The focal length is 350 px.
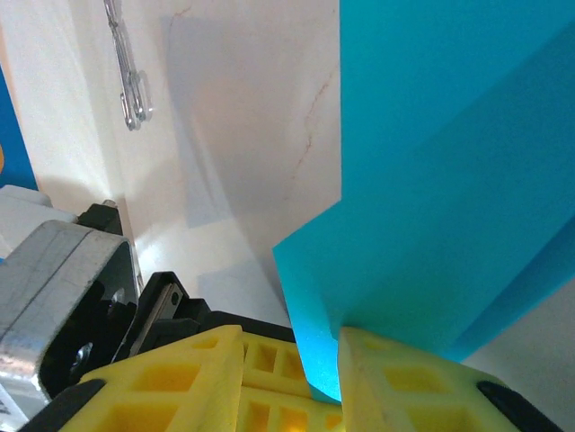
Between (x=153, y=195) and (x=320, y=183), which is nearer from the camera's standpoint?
(x=320, y=183)

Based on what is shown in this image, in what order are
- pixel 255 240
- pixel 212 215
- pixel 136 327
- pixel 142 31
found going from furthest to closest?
pixel 142 31, pixel 212 215, pixel 255 240, pixel 136 327

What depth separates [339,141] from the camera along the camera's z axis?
0.376 feet

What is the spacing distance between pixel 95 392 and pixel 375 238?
0.197 feet

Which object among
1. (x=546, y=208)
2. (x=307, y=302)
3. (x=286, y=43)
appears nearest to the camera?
(x=546, y=208)

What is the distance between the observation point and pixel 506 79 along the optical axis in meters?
0.058

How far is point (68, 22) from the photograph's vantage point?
56.2 cm

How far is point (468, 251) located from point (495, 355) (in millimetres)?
33

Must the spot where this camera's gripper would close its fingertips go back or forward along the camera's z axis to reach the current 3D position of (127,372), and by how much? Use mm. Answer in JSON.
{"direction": "back", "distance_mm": 27}

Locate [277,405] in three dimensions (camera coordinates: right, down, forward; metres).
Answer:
(-0.003, 0.066, 0.122)

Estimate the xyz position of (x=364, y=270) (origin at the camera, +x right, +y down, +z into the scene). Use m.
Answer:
(0.018, 0.012, 0.080)

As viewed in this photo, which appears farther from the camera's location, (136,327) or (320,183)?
(136,327)

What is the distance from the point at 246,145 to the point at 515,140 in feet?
0.421

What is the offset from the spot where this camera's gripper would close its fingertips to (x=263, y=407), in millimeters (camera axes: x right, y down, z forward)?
(-9, 33, 28)

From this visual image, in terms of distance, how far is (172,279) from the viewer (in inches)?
6.92

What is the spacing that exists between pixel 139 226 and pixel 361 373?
0.557 metres

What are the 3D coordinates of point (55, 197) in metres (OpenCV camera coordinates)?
(-0.406, -0.032, 0.616)

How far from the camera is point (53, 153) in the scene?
597mm

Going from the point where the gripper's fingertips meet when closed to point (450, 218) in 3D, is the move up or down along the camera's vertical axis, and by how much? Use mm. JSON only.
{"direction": "up", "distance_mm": 33}

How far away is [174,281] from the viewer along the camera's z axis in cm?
17.6

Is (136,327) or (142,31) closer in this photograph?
(136,327)

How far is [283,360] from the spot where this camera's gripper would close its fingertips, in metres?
0.048

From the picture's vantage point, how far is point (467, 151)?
6.4 centimetres

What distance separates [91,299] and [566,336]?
0.116 meters

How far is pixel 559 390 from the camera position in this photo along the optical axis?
0.243 ft

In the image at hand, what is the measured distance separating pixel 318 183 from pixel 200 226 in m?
0.161

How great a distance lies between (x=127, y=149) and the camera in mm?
508
